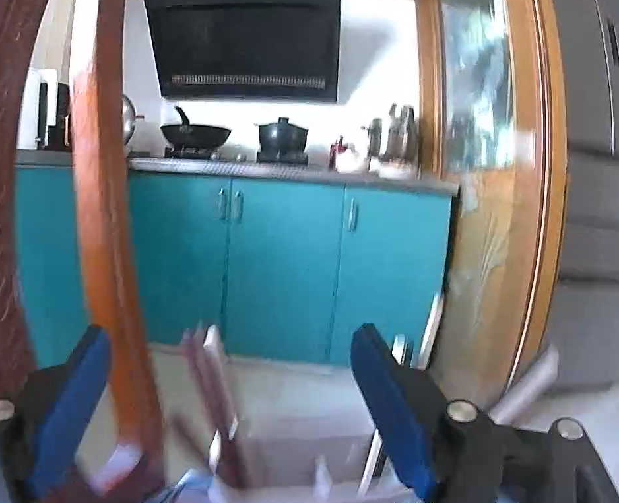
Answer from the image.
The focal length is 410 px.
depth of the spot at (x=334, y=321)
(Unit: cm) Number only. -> 154.1
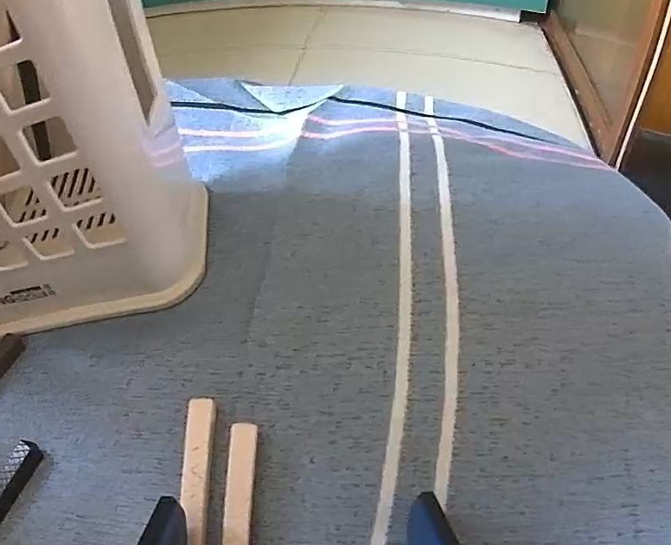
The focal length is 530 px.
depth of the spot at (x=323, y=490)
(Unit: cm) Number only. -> 12.5
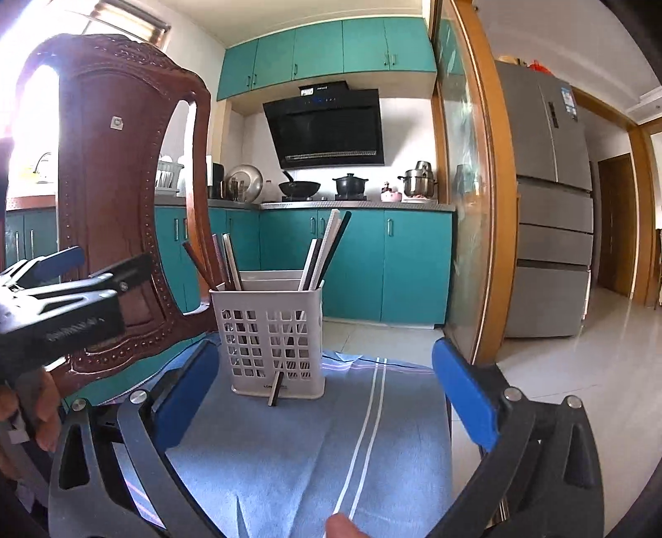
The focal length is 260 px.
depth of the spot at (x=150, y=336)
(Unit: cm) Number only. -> 29.3
